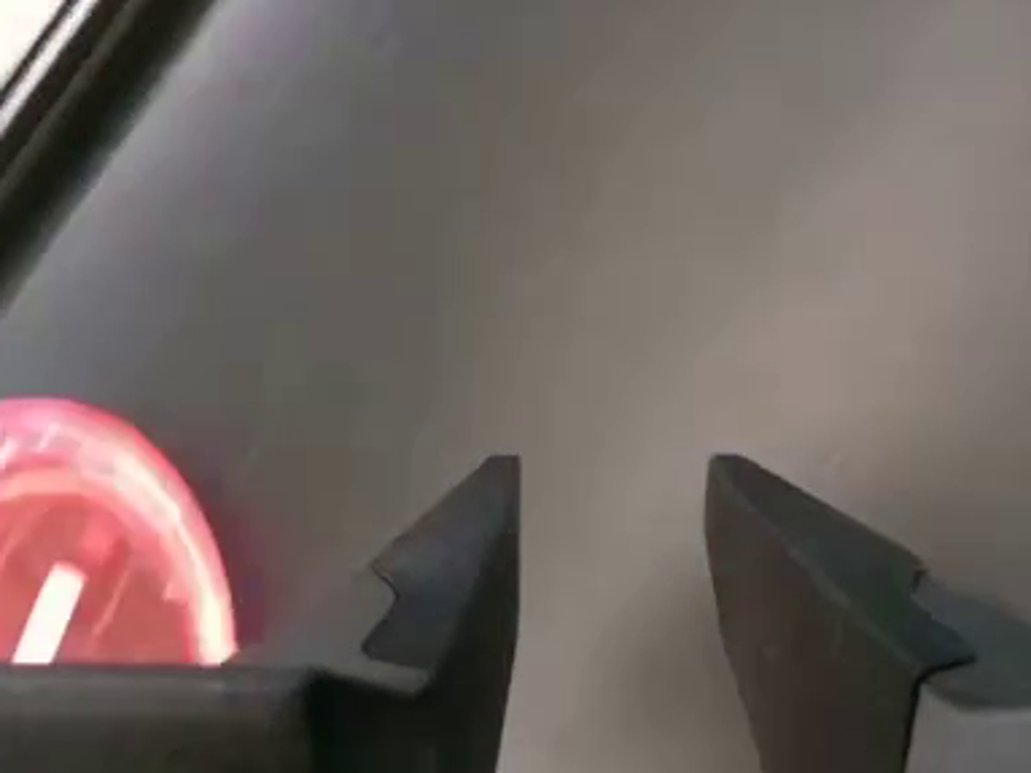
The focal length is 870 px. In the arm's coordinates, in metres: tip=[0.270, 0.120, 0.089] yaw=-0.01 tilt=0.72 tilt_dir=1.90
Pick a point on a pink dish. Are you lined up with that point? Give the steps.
Pink dish: pixel (14, 572)
Where the gripper would land, going straight down: (693, 549)
Gap right in the image ≈ -0.190 m
Gap up in the image ≈ -0.002 m
Image right, in the arm's axes = (cos(yaw), sin(yaw)) = (cos(-0.01), sin(-0.01)) = (1.000, -0.010)
Image up, in the arm's axes = (-sin(yaw), cos(yaw)) = (0.010, 1.000)
Move = gap right · image right + gap up · image up = -0.190 · (1.000, -0.010) + (-0.002) · (0.010, 1.000) = (-0.190, 0.000) m
New position = tip + move = (0.270, 0.120) + (-0.190, 0.000) = (0.080, 0.120) m
Distance to move = √((-0.190)² + 0.000²) = 0.190 m
Lined up (within 0.02 m)? 0.190 ≥ 0.02, so no
